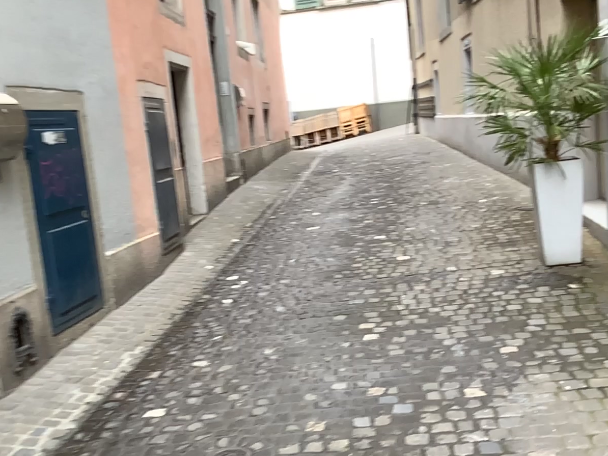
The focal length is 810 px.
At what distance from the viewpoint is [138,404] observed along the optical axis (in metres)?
3.87

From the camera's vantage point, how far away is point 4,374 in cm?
402

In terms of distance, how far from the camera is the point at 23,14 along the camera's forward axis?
4445 mm

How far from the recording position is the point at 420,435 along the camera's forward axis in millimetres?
3183

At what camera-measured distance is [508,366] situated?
376 centimetres

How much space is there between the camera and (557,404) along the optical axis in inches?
129

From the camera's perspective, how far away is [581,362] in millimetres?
3682

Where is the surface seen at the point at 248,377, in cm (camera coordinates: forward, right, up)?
(406, -28, -75)

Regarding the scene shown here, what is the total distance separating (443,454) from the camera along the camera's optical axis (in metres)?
3.01

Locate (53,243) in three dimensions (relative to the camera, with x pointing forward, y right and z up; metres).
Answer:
(4.58, -1.40, -0.09)

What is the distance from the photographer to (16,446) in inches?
139

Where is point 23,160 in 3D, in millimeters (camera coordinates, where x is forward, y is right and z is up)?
(4311, -1474, 356)
